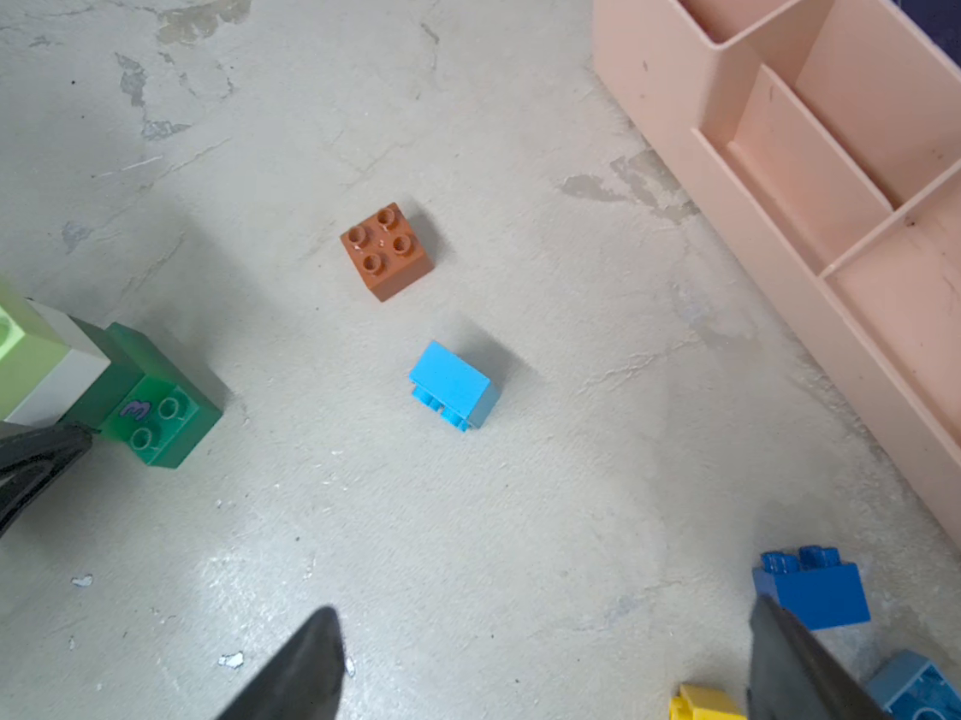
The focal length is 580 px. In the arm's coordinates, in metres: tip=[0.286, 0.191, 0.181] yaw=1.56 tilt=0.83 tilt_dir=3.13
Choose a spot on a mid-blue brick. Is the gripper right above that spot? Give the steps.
Mid-blue brick: at (929, 716)
Going straight down, the gripper lands at: (549, 602)
Error right in the image ≈ 0.140 m
Error up in the image ≈ -0.033 m
Image right, in the arm's axes = (cos(yaw), sin(yaw)) = (cos(1.56), sin(1.56)) = (0.011, 1.000)
Image up, in the arm's axes = (-sin(yaw), cos(yaw)) = (-1.000, 0.011)
Move = error right × image right + error up × image up = 0.140 × (0.011, 1.000) + (-0.033) × (-1.000, 0.011) = (0.035, 0.140) m
Goal = tip + move = (0.286, 0.191) + (0.035, 0.140) = (0.321, 0.331) m
Distance to move = √(0.035² + 0.140²) = 0.144 m
Lined up (within 0.02 m)? 0.144 ≥ 0.02, so no
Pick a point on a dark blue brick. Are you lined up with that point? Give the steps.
Dark blue brick: at (814, 588)
Going straight down, the gripper lands at: (549, 602)
Error right in the image ≈ 0.099 m
Error up in the image ≈ 0.007 m
Image right, in the arm's axes = (cos(yaw), sin(yaw)) = (cos(1.56), sin(1.56)) = (0.011, 1.000)
Image up, in the arm's axes = (-sin(yaw), cos(yaw)) = (-1.000, 0.011)
Move = error right × image right + error up × image up = 0.099 × (0.011, 1.000) + 0.007 × (-1.000, 0.011) = (-0.006, 0.099) m
Goal = tip + move = (0.286, 0.191) + (-0.006, 0.099) = (0.280, 0.290) m
Distance to move = √((-0.006)² + 0.099²) = 0.099 m
Lined up (within 0.02 m)? 0.099 ≥ 0.02, so no
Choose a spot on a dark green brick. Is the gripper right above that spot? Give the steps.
Dark green brick: at (161, 409)
Going straight down, the gripper lands at: (549, 602)
Error right in the image ≈ -0.173 m
Error up in the image ≈ 0.073 m
Image right, in the arm's axes = (cos(yaw), sin(yaw)) = (cos(1.56), sin(1.56)) = (0.011, 1.000)
Image up, in the arm's axes = (-sin(yaw), cos(yaw)) = (-1.000, 0.011)
Move = error right × image right + error up × image up = -0.173 × (0.011, 1.000) + 0.073 × (-1.000, 0.011) = (-0.075, -0.172) m
Goal = tip + move = (0.286, 0.191) + (-0.075, -0.172) = (0.211, 0.019) m
Distance to move = √((-0.075)² + (-0.172)²) = 0.188 m
Lined up (within 0.02 m)? 0.188 ≥ 0.02, so no
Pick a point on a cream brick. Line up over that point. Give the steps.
Cream brick: at (64, 375)
Going straight down, the gripper lands at: (549, 602)
Error right in the image ≈ -0.179 m
Error up in the image ≈ 0.073 m
Image right, in the arm's axes = (cos(yaw), sin(yaw)) = (cos(1.56), sin(1.56)) = (0.011, 1.000)
Image up, in the arm's axes = (-sin(yaw), cos(yaw)) = (-1.000, 0.011)
Move = error right × image right + error up × image up = -0.179 × (0.011, 1.000) + 0.073 × (-1.000, 0.011) = (-0.075, -0.178) m
Goal = tip + move = (0.286, 0.191) + (-0.075, -0.178) = (0.211, 0.013) m
Distance to move = √((-0.075)² + (-0.178)²) = 0.193 m
Already lined up (within 0.02 m)? 0.193 ≥ 0.02, so no
